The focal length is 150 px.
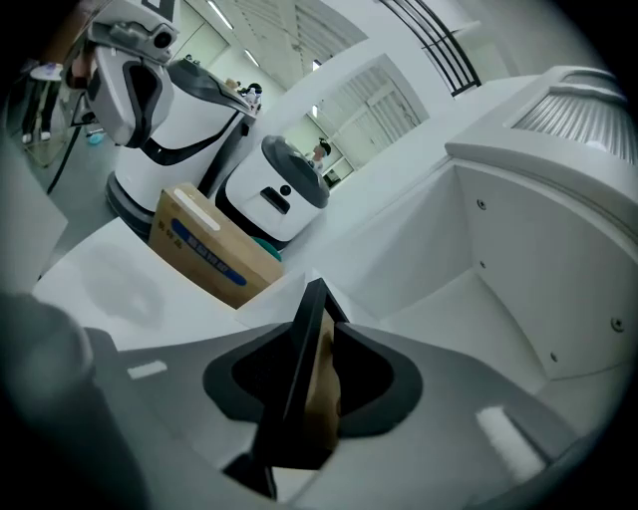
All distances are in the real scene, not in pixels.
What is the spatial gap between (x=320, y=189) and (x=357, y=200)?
26.7 cm

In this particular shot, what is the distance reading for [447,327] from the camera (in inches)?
8.21

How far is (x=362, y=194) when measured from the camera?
3.032 feet

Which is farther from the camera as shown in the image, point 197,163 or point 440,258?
point 197,163

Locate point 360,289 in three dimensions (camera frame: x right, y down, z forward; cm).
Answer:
(6.9, 6.0, 23.1)

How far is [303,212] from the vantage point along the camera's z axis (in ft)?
2.697

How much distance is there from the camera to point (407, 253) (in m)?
0.193

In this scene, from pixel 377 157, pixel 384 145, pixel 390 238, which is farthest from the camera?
pixel 384 145

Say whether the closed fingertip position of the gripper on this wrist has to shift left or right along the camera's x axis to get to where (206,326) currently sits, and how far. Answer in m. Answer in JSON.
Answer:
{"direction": "left", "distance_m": 0.230}

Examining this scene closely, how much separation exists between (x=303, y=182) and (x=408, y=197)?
661 millimetres

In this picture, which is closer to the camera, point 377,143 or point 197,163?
point 197,163

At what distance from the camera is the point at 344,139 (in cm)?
404.0

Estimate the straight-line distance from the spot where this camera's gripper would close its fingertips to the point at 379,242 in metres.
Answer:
0.131

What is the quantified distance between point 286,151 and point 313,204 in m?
0.308

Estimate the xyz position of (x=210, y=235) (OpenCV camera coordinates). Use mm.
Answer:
(-411, -61, 513)

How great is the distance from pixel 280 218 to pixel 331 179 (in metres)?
5.550

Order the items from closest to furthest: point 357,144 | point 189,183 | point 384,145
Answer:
point 189,183
point 384,145
point 357,144

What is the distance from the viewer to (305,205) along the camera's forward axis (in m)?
0.794

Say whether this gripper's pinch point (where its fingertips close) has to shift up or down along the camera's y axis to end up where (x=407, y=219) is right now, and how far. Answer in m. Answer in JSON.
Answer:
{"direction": "up", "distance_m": 0.092}

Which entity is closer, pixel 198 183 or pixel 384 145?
pixel 198 183

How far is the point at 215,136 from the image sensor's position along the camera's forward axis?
68.5 cm

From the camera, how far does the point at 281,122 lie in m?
1.130

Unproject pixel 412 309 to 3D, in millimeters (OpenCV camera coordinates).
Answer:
(198, 121, 273)

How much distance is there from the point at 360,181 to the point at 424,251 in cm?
109.7

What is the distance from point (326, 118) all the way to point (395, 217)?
5.077 meters

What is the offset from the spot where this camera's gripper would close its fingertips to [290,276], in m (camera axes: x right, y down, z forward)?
(-0.034, -0.014, 0.124)

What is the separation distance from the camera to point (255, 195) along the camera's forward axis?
0.718 metres
